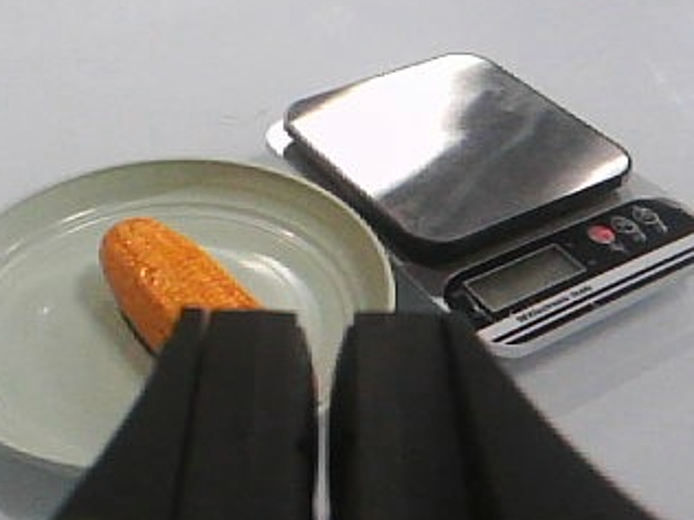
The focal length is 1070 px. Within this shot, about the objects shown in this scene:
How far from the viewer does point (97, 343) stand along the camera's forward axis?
0.466m

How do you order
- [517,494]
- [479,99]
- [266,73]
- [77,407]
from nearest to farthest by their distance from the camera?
[517,494]
[77,407]
[479,99]
[266,73]

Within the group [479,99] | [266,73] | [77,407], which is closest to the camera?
[77,407]

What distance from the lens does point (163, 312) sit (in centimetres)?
43.4

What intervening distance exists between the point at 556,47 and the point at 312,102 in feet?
0.701

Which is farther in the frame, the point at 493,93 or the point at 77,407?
the point at 493,93

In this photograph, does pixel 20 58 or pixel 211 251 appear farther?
pixel 20 58

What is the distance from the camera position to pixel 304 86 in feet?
2.150

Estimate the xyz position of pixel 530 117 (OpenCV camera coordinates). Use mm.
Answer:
(96, -75, 563)

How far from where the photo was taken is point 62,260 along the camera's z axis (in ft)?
1.659

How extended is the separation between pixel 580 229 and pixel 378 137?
0.110 meters

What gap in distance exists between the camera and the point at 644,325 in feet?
1.629

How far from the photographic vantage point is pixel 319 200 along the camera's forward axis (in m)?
0.516

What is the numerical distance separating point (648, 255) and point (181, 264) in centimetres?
21.2

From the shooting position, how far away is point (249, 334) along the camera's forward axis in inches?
4.16

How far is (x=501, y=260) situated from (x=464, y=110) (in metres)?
0.108

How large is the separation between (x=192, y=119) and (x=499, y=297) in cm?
23.8

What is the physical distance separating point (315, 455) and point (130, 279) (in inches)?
14.52

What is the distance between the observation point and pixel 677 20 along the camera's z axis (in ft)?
2.405

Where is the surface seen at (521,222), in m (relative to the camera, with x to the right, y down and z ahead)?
(0.081, -0.017, 0.501)

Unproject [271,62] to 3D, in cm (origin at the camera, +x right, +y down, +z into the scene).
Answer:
(-4.9, -12.6, 67.9)

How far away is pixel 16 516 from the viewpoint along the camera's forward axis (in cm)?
40.5

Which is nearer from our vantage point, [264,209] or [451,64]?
[264,209]
